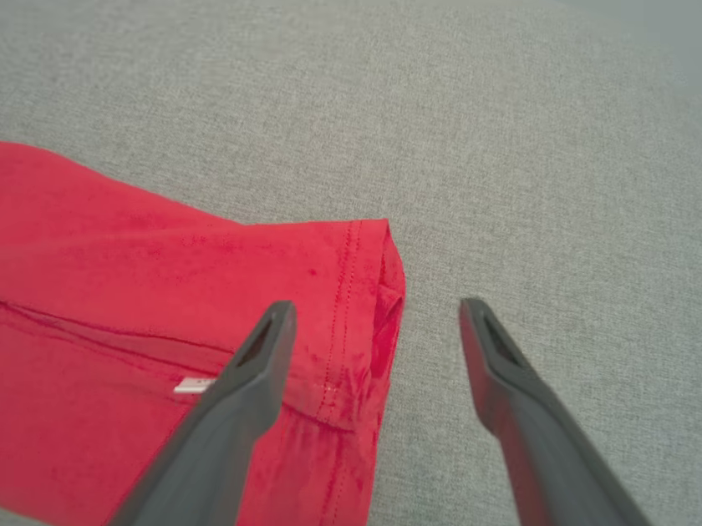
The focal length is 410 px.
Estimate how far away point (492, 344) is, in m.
0.091
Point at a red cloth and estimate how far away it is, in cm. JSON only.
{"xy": [40, 290], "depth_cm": 16.2}
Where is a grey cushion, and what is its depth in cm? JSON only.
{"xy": [445, 107], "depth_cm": 26.2}
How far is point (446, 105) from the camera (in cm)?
26.2
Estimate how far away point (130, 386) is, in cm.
17.0
